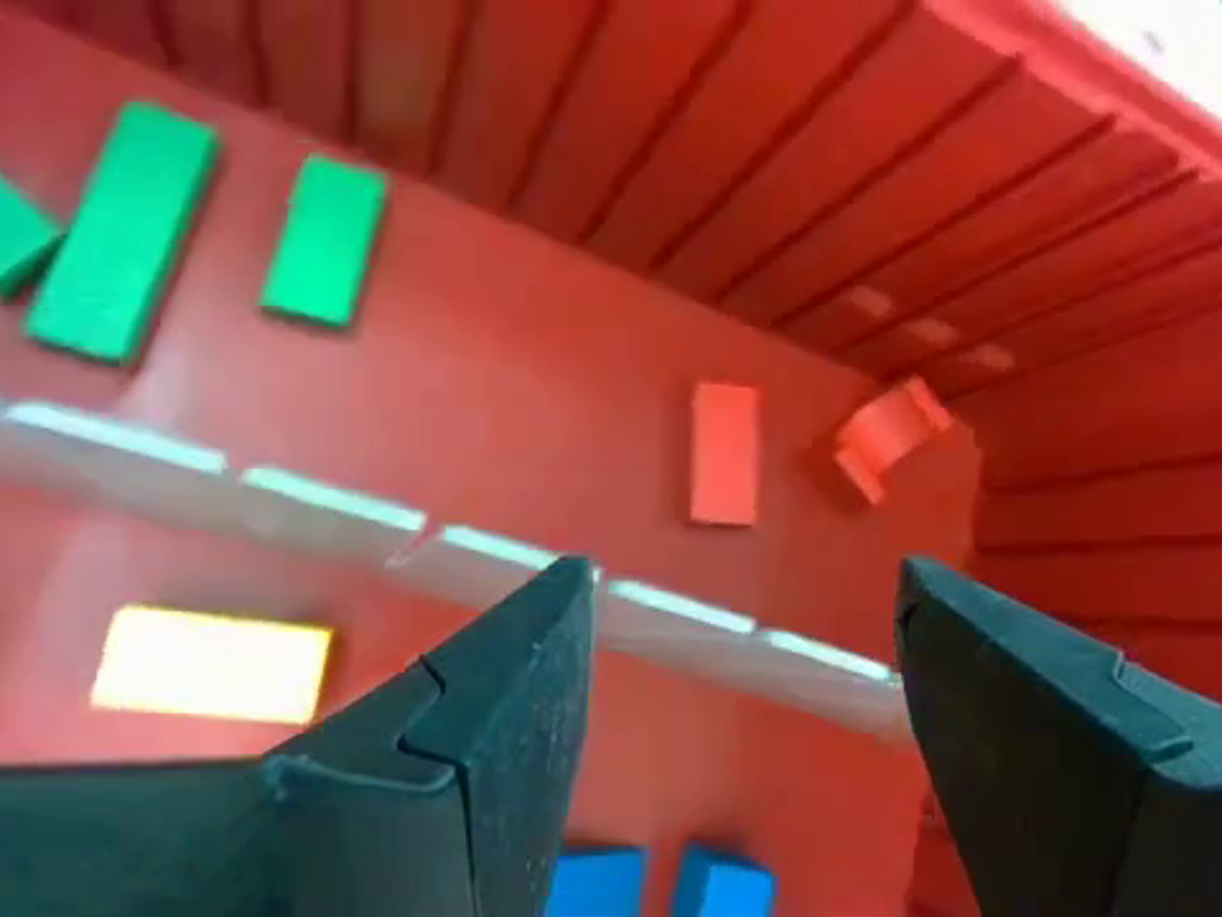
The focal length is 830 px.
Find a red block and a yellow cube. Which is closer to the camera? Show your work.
Red block: pixel (726, 403), depth ≈ 35.8 cm
Yellow cube: pixel (194, 663), depth ≈ 25.8 cm
Compare the depths: 25.8 < 35.8
Closer to the camera: yellow cube
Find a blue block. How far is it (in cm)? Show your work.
Position in the image: (721, 882)
Opposite edges: (678, 881), (775, 881)
Apparent size = 775 - 678 = 97 px
Real size ≈ 3.8 cm
Depth = focal length * real size / apparent size = 830 * 3.8 / 97 = 32.5 cm
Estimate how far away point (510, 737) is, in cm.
6.9
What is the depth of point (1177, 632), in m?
0.287
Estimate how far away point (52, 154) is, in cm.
28.6
